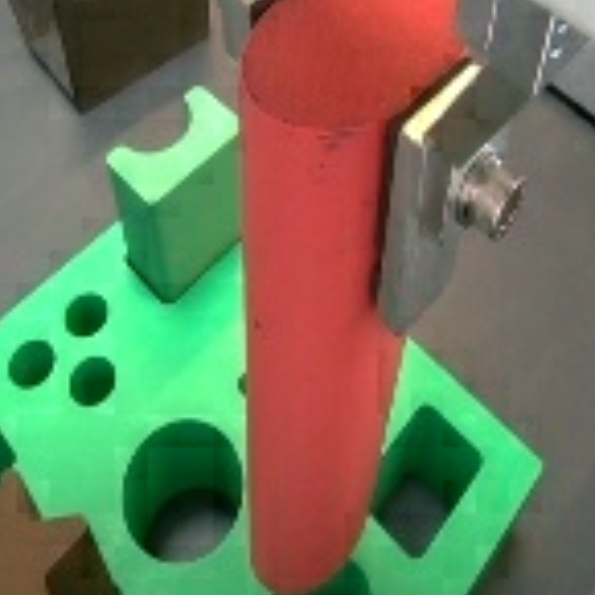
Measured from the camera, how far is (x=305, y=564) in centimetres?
20.4

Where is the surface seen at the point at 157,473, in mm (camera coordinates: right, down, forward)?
(-67, 64, 305)

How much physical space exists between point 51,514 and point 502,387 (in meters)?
0.243

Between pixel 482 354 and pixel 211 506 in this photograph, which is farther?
pixel 482 354

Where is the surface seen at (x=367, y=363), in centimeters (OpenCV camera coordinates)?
(1.8, 1.3, 16.2)

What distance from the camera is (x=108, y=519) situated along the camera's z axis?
10.56 inches

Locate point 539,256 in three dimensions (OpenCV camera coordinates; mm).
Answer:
(155, -19, 413)

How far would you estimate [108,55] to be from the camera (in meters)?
0.472

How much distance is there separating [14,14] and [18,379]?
284 mm

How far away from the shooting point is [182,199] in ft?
0.991

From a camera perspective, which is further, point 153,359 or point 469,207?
point 153,359

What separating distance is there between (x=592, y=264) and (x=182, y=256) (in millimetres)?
262

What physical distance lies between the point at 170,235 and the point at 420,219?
7.82 inches

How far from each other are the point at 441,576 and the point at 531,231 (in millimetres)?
225

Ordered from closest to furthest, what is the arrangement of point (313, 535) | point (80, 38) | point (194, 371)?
point (313, 535), point (194, 371), point (80, 38)

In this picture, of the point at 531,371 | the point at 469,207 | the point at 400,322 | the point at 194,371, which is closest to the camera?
the point at 469,207

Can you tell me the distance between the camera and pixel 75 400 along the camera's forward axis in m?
0.303

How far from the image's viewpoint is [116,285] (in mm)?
332

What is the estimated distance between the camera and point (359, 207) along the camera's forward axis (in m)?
0.135

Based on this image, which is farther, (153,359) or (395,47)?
(153,359)

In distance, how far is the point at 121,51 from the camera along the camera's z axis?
1.570 feet

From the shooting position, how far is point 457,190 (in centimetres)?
12.1
